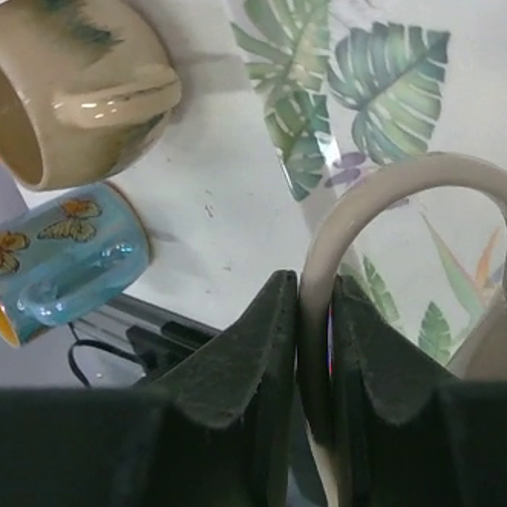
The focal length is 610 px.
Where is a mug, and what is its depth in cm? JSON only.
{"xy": [58, 261], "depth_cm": 41.8}
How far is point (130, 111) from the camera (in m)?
0.282
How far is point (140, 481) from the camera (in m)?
0.032
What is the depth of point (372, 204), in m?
0.123
